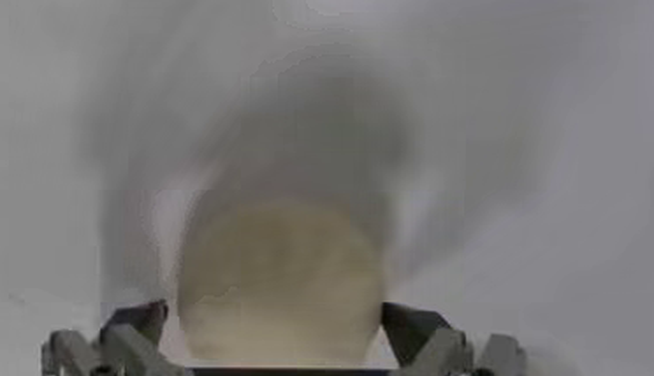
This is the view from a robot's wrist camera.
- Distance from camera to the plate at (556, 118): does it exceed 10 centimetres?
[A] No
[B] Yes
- [B] Yes
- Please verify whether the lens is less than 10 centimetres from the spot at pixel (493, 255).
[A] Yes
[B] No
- [B] No
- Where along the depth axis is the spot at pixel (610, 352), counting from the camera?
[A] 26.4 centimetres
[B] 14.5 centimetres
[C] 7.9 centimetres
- [A] 26.4 centimetres
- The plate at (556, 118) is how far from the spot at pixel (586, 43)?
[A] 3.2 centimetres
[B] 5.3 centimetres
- [A] 3.2 centimetres
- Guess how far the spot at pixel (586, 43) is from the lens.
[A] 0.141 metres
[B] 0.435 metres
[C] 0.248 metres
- [C] 0.248 metres
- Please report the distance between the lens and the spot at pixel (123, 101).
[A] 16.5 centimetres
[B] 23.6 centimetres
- [B] 23.6 centimetres
